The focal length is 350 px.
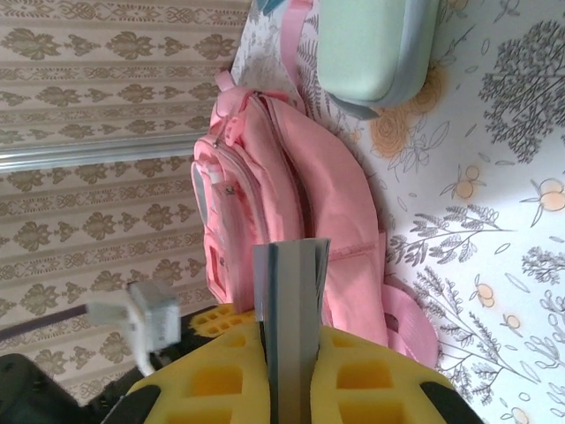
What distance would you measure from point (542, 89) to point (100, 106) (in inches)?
28.89

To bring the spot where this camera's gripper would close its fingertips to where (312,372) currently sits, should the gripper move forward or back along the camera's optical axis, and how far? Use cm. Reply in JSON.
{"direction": "back", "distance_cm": 2.2}

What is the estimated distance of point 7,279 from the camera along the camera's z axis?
0.73 m

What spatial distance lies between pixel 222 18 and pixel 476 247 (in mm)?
509

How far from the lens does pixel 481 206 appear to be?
0.19 m

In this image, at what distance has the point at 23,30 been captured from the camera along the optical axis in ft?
1.53

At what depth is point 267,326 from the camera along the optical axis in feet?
0.24

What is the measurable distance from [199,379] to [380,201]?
229 mm

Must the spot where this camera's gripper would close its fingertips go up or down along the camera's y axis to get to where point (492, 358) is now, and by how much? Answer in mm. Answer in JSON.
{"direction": "down", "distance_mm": 50}

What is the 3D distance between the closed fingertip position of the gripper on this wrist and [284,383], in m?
0.03

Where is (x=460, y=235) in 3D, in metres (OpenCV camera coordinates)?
(0.106, 0.014, 0.207)

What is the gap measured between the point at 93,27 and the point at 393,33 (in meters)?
0.48

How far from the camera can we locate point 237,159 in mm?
340

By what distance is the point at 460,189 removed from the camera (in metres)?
0.20

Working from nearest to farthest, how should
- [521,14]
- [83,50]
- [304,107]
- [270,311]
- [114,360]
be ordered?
[270,311], [521,14], [304,107], [83,50], [114,360]

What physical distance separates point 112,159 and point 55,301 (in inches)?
13.76

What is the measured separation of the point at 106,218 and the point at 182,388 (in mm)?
859

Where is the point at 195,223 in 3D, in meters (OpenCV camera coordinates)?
(-0.230, 0.031, 0.886)

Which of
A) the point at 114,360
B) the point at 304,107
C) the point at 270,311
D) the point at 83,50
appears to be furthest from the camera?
the point at 114,360

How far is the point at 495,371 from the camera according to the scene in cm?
19.9

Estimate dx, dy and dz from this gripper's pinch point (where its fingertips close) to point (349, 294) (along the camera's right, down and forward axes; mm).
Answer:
(46, 26, 162)

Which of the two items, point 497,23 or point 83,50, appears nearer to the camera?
point 497,23

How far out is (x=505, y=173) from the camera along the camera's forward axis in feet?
0.57

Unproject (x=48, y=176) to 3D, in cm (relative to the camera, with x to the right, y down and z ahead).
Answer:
(-55.3, -8.3, 79.9)

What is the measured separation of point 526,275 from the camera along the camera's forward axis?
0.17 m

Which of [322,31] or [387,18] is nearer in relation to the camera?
[387,18]
